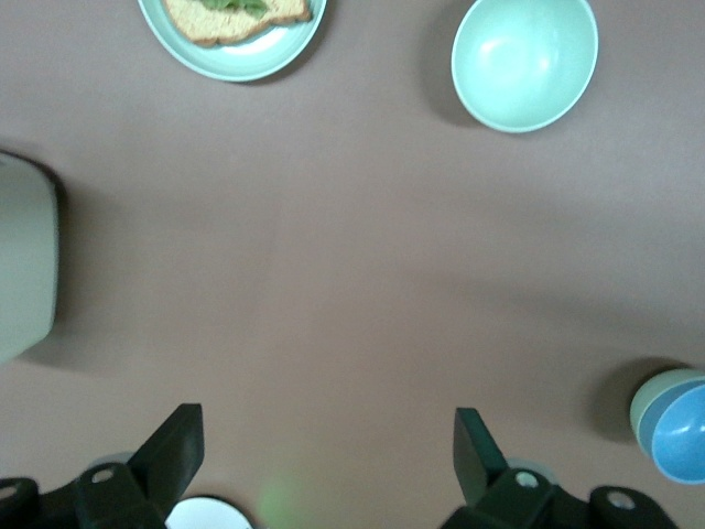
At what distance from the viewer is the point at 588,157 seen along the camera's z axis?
47.8 centimetres

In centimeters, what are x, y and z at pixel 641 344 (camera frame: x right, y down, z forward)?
(36.9, 9.7, 54.7)

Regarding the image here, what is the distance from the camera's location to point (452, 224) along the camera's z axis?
510 mm

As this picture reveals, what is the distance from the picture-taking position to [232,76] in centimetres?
44.9

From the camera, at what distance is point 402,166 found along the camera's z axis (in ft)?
1.62

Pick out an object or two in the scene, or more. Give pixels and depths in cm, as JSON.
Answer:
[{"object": "green bowl", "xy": [644, 402], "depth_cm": 52.5}, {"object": "blue bowl", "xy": [681, 435], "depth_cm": 53.4}]

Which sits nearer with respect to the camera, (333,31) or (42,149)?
(333,31)

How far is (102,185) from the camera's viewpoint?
519mm

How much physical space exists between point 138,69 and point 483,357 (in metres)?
0.54

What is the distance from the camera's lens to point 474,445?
0.12 m

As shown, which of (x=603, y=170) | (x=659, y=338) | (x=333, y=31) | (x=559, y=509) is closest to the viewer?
(x=559, y=509)

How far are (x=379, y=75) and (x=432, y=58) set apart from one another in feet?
0.19

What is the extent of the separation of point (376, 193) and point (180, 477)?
41.0 centimetres

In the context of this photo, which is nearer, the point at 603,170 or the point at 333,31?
the point at 333,31

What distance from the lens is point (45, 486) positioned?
2.224 ft

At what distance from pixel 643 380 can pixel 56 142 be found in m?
0.80

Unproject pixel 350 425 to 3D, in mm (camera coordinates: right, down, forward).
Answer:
(-7, 224, 610)

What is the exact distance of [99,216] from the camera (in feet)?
1.75
